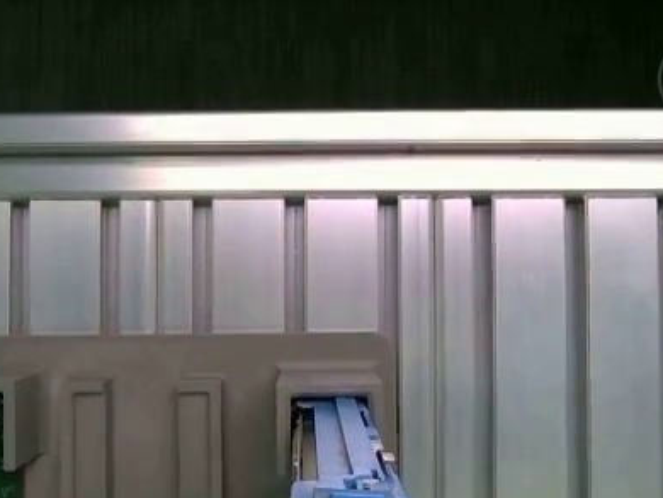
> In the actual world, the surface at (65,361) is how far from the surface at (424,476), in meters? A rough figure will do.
0.16 m
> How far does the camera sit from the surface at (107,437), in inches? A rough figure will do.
11 in
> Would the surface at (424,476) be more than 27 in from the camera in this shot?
no
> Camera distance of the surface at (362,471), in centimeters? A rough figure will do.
16 cm
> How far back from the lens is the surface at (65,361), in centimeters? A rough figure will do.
27 cm
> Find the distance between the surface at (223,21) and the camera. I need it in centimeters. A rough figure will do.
106 cm
